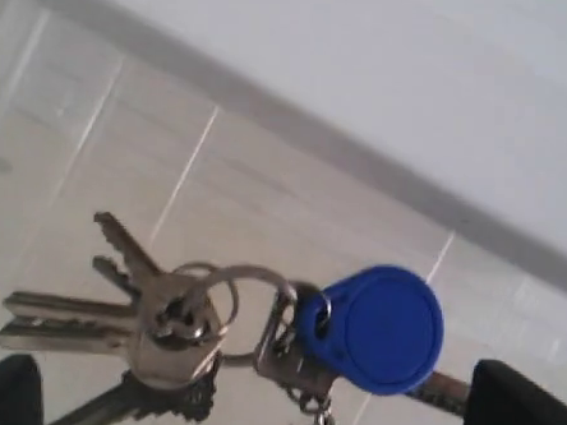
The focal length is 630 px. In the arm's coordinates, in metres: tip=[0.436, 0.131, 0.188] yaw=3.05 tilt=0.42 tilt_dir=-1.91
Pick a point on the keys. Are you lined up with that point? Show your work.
Keys: at (276, 342)
Where the gripper would land: (247, 368)
Gap right in the image: about 0.008 m
Gap up in the image: about 0.006 m
Image right, in the arm's axes = (cos(yaw), sin(yaw)) = (cos(3.05), sin(3.05)) = (-0.996, 0.091)
Image up, in the arm's axes = (-sin(yaw), cos(yaw)) = (-0.091, -0.996)
Move = gap right * image right + gap up * image up = 0.008 * (-0.996, 0.091) + 0.006 * (-0.091, -0.996) = (-0.009, -0.005) m
New position = tip + move = (0.436, 0.131) + (-0.009, -0.005) = (0.427, 0.126) m
Length of the move = sqrt((-0.009)^2 + (-0.005)^2) = 0.010 m
Lined up (within 0.02 m)? 0.010 < 0.02, so yes
